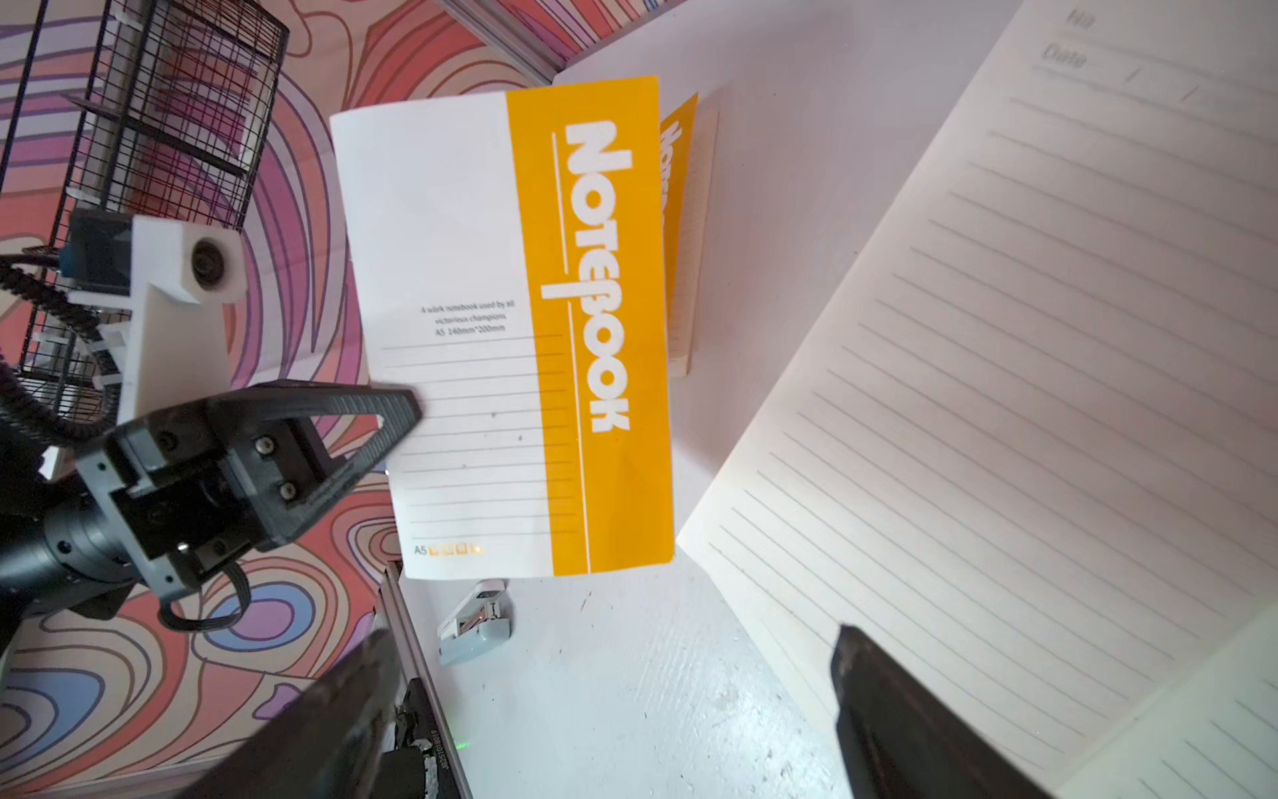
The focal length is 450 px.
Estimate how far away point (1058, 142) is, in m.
0.12
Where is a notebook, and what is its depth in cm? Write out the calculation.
Pixel: (503, 201)
Edges: (366, 349), (665, 320)
Size in the image = sqrt((665 - 366)^2 + (349 - 320)^2) = 300 px
Physical size ≈ 14.3 cm
Depth = focal length * physical size / size in the image = 450 * 14.3 / 300 = 21.4 cm
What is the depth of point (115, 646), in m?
0.52
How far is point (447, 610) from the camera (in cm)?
51.1
